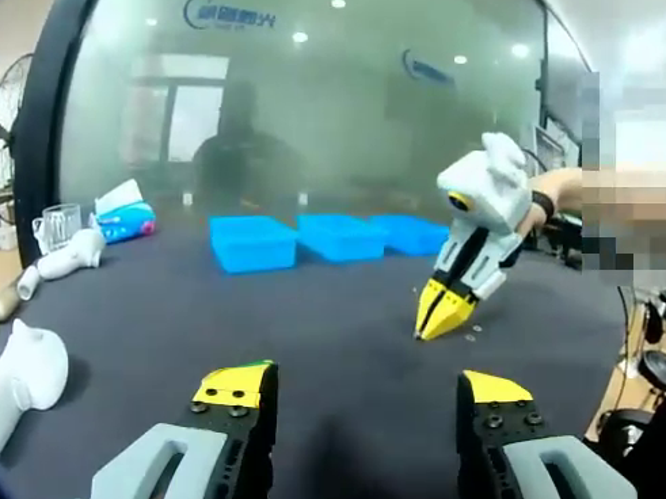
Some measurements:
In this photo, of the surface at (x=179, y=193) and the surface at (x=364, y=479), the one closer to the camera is the surface at (x=364, y=479).
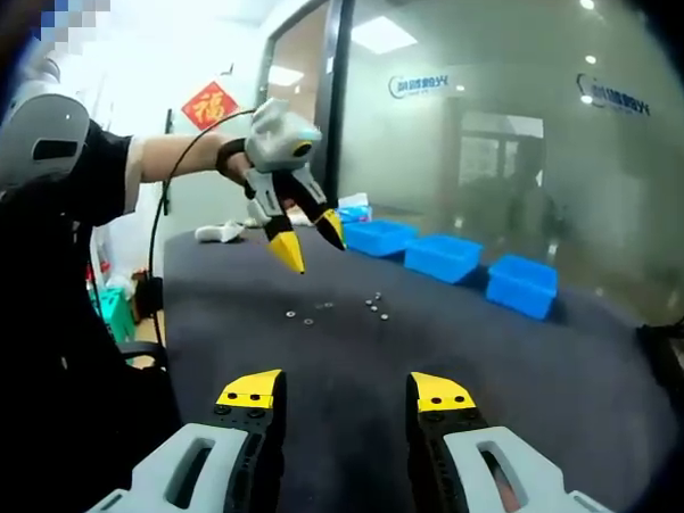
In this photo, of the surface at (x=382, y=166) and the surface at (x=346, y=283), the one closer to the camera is the surface at (x=346, y=283).
